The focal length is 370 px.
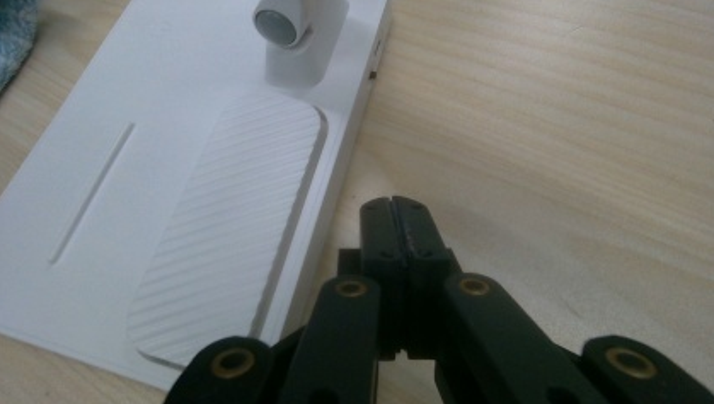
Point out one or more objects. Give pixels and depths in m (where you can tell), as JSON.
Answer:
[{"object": "stem", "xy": [295, 38], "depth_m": 0.117}, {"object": "cloth", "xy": [12, 33]}]

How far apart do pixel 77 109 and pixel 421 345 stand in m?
0.161

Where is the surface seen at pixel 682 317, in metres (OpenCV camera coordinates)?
(0.094, 0.033, 0.106)

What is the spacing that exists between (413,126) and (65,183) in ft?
0.431

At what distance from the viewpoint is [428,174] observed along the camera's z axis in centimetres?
13.4

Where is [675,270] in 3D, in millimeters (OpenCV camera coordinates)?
(96, 21, 111)

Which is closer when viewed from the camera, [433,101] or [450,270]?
[450,270]

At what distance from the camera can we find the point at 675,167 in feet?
0.405

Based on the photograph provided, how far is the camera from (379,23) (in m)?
0.143

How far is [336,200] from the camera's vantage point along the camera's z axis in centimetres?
13.1

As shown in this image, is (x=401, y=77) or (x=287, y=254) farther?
(x=401, y=77)

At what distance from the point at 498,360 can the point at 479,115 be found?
10.9cm

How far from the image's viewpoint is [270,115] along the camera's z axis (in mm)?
132

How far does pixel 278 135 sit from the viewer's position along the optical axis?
127 mm

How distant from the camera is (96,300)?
119 millimetres

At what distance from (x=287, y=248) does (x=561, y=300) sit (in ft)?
0.277

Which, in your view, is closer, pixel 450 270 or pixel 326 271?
pixel 450 270

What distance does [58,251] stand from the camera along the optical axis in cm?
12.7
